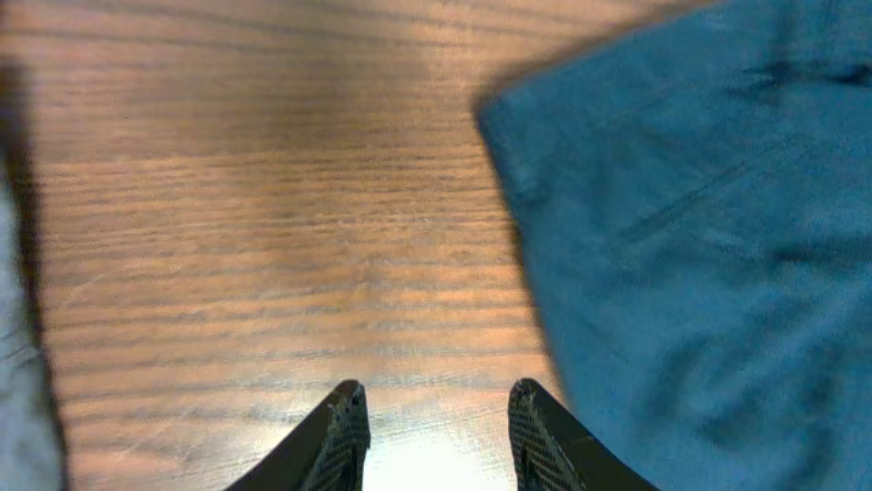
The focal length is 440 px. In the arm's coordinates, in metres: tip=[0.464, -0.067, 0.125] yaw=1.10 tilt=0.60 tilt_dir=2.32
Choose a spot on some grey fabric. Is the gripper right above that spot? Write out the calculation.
Grey fabric: at (32, 458)
Where the gripper would land: (379, 338)
Offset right in the image: about -0.138 m
Offset up in the image: about -0.044 m
Image right, in the arm's axes = (cos(yaw), sin(yaw)) = (cos(1.10), sin(1.10)) = (0.454, 0.891)
Image up, in the arm's axes = (-sin(yaw), cos(yaw)) = (-0.891, 0.454)
Move = offset right * image right + offset up * image up = -0.138 * (0.454, 0.891) + (-0.044) * (-0.891, 0.454) = (-0.023, -0.143) m
Target = tip + move = (0.464, -0.067) + (-0.023, -0.143) = (0.441, -0.210) m
Length of the move = sqrt((-0.023)^2 + (-0.143)^2) = 0.145 m
Lined up (within 0.02 m)? 0.145 >= 0.02, so no
